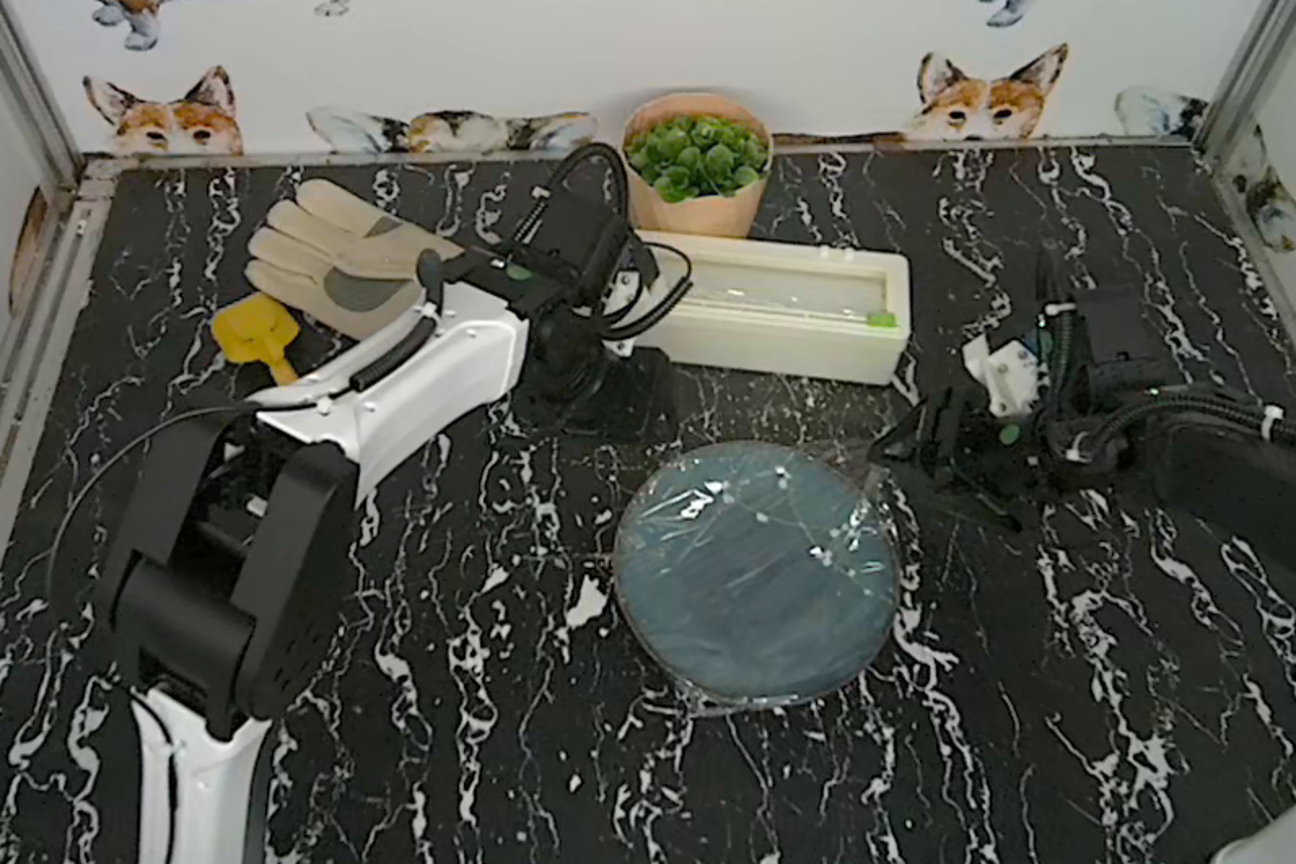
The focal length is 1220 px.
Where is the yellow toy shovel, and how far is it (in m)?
(254, 329), 1.088 m
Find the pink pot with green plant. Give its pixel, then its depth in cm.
(696, 163), 103.4 cm
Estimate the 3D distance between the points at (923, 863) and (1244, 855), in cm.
22.9
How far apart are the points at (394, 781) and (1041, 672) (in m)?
0.47
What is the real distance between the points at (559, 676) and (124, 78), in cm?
72.3
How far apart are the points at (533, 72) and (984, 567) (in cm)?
62.5
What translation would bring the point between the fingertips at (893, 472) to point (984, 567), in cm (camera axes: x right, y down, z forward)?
7.5, 7.7, 1.5
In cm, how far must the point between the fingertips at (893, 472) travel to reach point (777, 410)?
13.8
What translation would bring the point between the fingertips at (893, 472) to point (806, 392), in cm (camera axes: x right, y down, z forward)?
-4.5, -4.8, 12.3
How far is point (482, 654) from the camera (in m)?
0.91
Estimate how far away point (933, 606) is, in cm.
93.1
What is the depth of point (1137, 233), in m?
1.18
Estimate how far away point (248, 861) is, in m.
0.63
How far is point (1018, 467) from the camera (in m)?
0.82
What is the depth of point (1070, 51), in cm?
120.7
